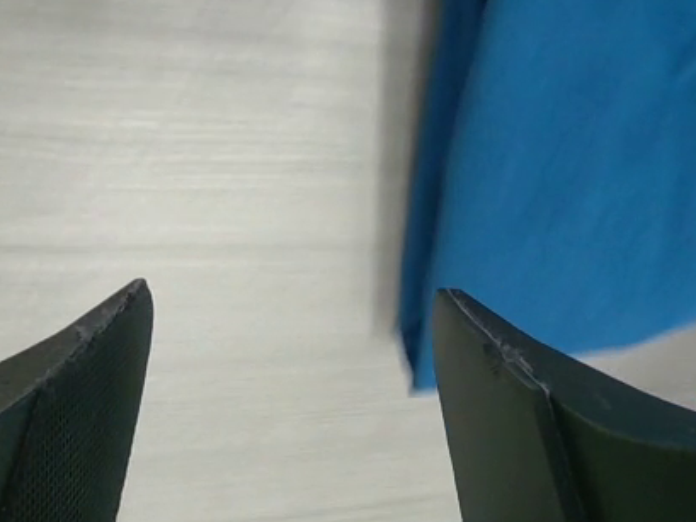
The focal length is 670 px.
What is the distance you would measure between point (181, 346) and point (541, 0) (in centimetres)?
20.1

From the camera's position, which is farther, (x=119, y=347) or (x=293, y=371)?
(x=293, y=371)

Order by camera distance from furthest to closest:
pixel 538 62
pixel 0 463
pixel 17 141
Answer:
1. pixel 538 62
2. pixel 17 141
3. pixel 0 463

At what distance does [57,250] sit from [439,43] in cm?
16.1

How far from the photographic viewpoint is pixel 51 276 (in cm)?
25.2

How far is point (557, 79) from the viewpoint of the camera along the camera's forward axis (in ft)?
0.808

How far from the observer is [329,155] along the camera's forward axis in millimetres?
257

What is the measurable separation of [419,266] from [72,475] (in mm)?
218

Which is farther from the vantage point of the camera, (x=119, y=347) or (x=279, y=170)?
(x=279, y=170)

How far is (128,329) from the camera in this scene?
12.3 cm

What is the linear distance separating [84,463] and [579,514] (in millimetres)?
68

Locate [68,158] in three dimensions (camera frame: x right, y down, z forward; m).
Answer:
(-0.097, -0.035, 0.225)

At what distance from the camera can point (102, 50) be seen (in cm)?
20.6

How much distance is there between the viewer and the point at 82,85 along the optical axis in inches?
8.30

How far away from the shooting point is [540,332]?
33.5 cm

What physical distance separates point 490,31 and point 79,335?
0.581ft

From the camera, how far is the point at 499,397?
10.1 cm

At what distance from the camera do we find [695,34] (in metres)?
0.254

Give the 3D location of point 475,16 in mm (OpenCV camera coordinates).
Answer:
(44, -85, 228)

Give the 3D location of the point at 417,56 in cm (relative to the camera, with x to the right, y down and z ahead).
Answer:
(2.6, -7.5, 24.2)

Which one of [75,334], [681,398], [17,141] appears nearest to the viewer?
[75,334]

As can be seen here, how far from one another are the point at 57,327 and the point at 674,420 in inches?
9.74

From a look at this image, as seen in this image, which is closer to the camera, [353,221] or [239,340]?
[353,221]
